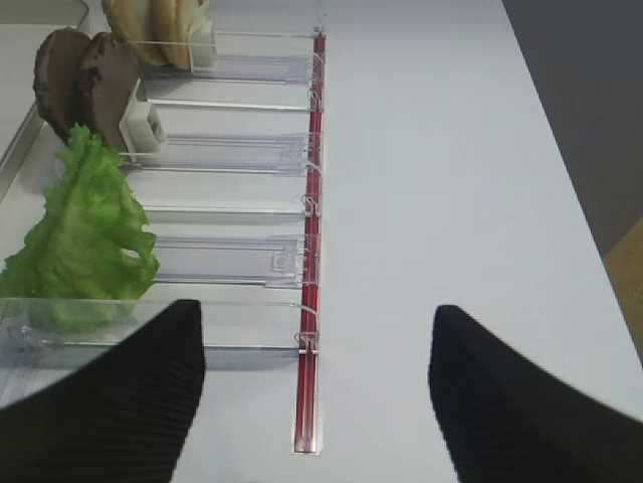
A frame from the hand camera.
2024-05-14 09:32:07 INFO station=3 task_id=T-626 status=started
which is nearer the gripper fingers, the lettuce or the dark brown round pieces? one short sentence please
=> the lettuce is nearer the gripper fingers.
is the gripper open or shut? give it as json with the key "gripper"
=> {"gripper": "open"}
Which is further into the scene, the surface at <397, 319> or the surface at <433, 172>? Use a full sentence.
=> Of the surface at <397, 319> and the surface at <433, 172>, the camera is farther from the surface at <433, 172>.
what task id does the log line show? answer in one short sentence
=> the task id in the log line is T-626.
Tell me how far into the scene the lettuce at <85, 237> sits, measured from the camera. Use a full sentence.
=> The lettuce at <85, 237> sits 26.6 centimeters from the camera.
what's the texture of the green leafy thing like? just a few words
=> ruffled and crinkly
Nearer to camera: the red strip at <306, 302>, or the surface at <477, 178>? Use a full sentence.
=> Of the red strip at <306, 302> and the surface at <477, 178>, the lower depth value goes to the red strip at <306, 302>.
